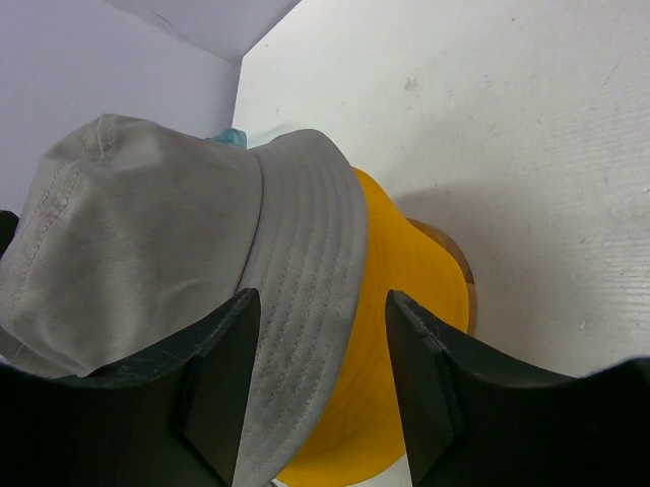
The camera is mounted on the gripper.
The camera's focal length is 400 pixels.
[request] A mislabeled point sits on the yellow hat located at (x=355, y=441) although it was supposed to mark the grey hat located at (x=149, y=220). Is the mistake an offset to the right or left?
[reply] Right
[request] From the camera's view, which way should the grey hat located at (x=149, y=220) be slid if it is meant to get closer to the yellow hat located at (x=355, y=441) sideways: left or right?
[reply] Right
